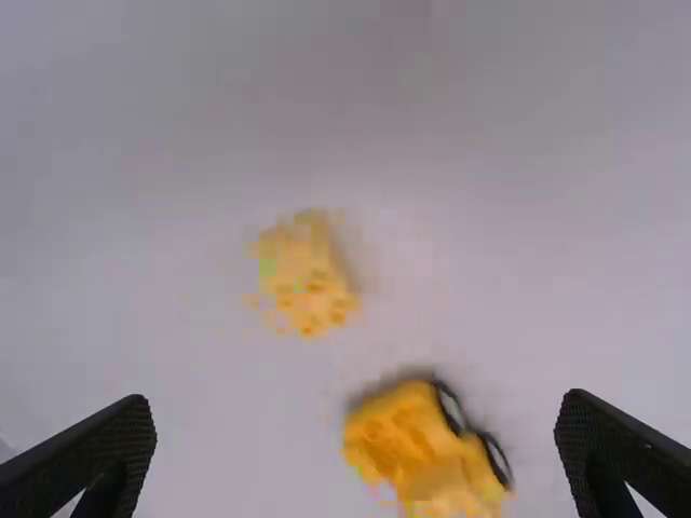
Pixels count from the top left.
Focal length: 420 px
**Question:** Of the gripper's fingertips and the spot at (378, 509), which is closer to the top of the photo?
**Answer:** The gripper's fingertips.

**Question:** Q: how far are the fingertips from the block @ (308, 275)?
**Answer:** ~93 millimeters.

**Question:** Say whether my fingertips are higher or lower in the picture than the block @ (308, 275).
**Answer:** Lower.

